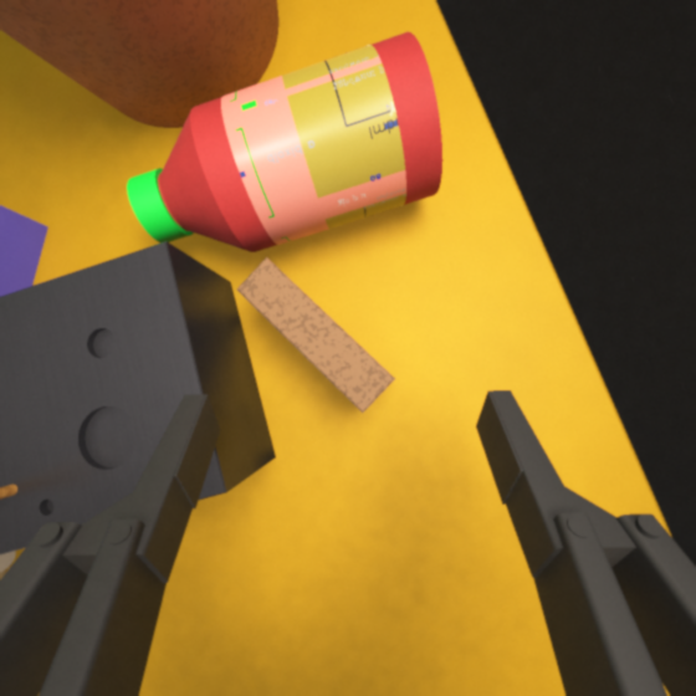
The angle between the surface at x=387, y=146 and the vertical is 49 deg.
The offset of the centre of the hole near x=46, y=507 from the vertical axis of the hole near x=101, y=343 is 2.5 inches.
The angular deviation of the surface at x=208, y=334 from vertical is 0 deg.
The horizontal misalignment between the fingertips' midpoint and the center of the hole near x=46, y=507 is 4.6 inches.
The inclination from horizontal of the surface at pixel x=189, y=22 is 80 deg.
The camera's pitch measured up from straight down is 8 deg.
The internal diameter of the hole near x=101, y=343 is 0.4 inches.
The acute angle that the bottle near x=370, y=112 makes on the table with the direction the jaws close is 15 deg.
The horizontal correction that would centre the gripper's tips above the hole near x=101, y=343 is 3.8 inches.
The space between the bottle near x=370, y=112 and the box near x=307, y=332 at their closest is 0.4 inches.
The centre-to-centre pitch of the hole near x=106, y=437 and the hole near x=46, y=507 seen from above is 1.3 inches.
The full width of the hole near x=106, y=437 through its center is 0.9 inches.
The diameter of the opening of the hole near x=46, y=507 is 0.2 inches.
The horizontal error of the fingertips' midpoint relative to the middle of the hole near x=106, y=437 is 3.5 inches.
